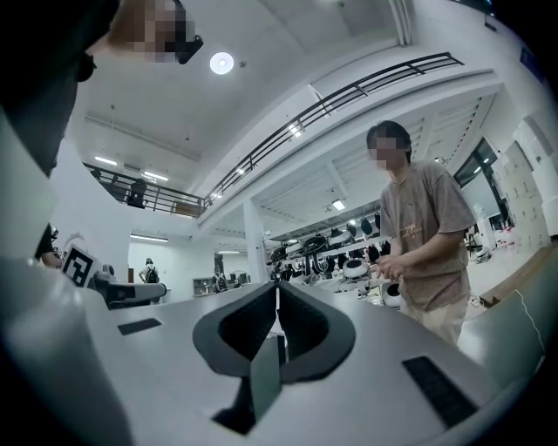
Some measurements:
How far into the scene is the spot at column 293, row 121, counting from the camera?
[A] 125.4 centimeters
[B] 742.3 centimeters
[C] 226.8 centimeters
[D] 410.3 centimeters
C
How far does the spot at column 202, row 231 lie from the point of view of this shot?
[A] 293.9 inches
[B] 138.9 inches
B
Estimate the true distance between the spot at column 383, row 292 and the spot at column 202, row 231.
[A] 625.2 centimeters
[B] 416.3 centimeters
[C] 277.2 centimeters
B
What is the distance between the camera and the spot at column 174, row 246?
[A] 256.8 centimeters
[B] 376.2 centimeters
B
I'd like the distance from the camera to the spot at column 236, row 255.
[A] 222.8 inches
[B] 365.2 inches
A
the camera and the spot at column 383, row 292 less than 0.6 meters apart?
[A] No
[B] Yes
A
